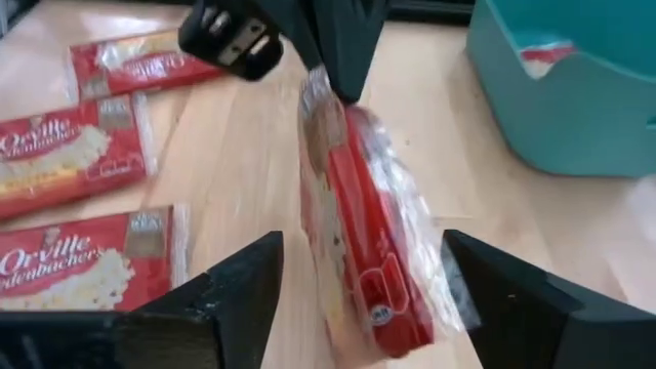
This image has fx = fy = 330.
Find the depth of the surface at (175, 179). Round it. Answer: 28cm
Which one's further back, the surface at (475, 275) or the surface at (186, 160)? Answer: the surface at (186, 160)
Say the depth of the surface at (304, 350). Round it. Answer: 21cm
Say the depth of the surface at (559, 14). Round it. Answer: 42cm
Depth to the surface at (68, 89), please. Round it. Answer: 33cm
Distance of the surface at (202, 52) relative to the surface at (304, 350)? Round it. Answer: 19cm
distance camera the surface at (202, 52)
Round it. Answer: 19cm
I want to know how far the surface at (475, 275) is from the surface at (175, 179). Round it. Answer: 26cm
